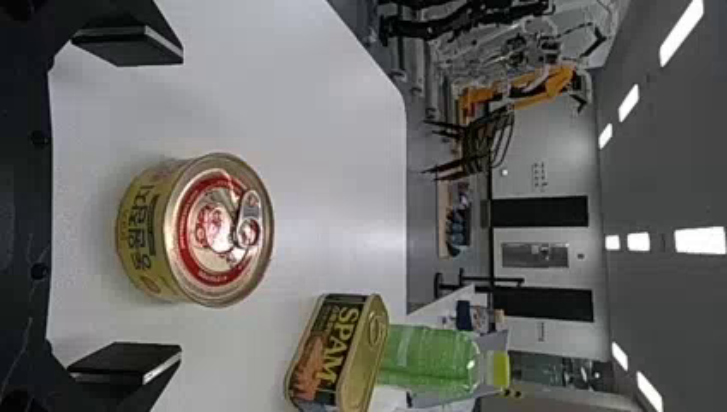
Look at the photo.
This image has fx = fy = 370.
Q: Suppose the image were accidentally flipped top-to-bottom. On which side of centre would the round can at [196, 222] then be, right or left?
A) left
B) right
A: A
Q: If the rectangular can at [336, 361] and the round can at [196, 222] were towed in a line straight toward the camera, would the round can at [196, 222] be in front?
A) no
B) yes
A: B
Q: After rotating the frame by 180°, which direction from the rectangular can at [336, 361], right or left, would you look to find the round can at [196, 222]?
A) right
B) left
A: A
